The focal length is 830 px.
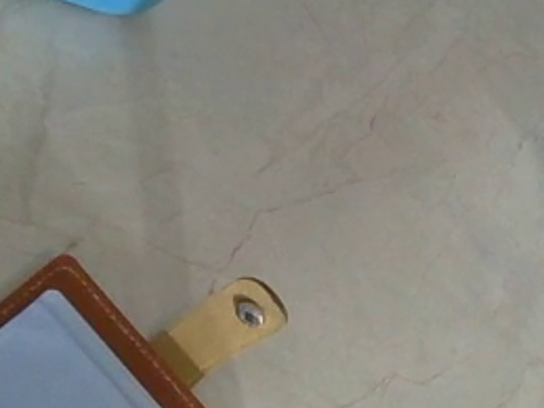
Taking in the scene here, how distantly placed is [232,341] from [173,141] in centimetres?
9.0

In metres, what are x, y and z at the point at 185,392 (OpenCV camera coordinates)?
(-0.028, 0.062, 0.270)

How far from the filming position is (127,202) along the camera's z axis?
0.297m

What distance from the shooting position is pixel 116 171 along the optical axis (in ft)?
0.984

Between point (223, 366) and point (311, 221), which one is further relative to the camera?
point (311, 221)

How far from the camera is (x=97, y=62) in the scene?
0.316m

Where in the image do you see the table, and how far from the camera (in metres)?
(475, 148), 0.442 metres

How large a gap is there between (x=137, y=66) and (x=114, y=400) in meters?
0.138

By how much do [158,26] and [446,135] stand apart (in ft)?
0.548

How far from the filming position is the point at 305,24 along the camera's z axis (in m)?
0.401

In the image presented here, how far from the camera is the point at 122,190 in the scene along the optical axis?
11.72 inches

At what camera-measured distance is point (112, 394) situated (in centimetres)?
25.1

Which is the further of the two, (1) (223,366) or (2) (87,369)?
(1) (223,366)

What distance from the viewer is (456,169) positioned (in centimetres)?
42.4

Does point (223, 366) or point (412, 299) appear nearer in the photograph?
point (223, 366)

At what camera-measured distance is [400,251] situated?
1.221 feet

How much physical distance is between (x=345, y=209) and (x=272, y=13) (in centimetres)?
10.0

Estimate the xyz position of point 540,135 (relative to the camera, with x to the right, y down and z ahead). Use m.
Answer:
(0.157, -0.039, 0.486)
